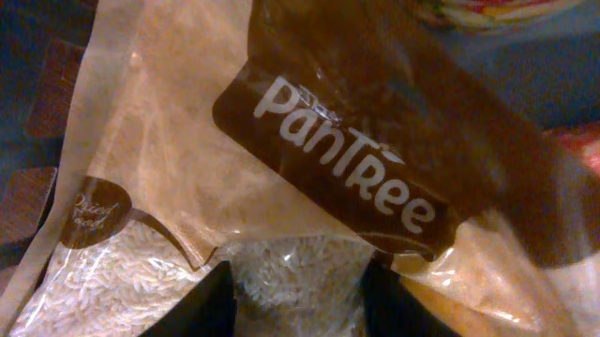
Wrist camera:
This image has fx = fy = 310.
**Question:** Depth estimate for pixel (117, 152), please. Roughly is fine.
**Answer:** approx. 9 centimetres

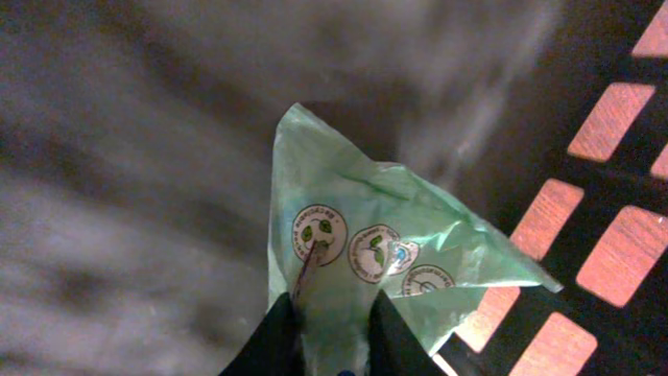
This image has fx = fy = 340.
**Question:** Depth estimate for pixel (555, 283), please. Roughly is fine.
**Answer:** approx. 10 centimetres

